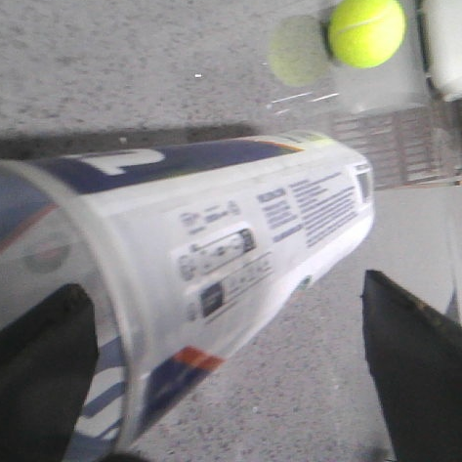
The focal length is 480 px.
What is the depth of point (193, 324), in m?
0.111
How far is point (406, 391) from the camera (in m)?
0.092
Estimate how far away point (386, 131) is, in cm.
58.5
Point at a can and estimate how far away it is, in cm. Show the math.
Pixel: (189, 241)
Edges: (133, 150), (158, 417)
Size in the image = √((158 − 133)² + (417 − 150)²) = 268 px
Physical size ≈ 6.6 cm
Depth = focal length × physical size ÷ size in the image = 480 × 6.6 ÷ 268 = 11.8 cm
